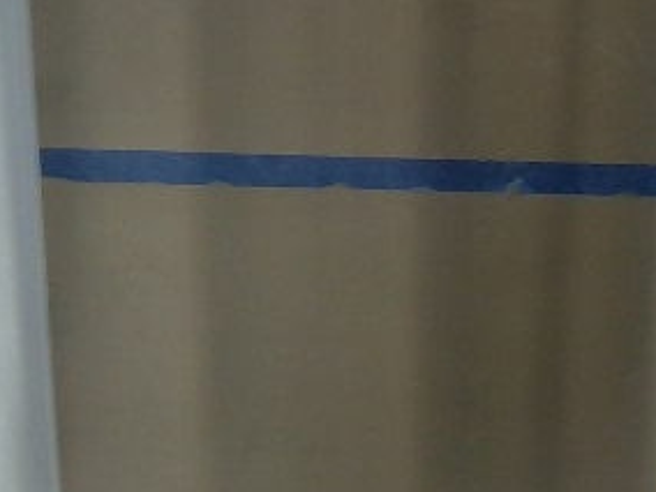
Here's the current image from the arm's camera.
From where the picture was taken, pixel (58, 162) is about 32.2 cm away.
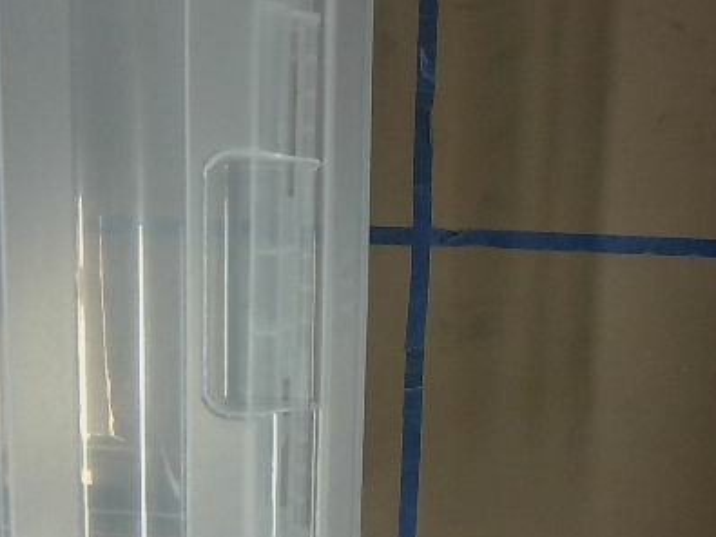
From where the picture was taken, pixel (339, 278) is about 31.4 cm away.
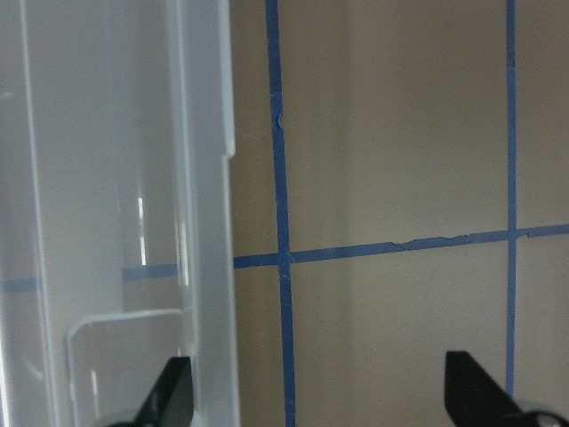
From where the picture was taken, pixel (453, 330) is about 40.7 cm away.
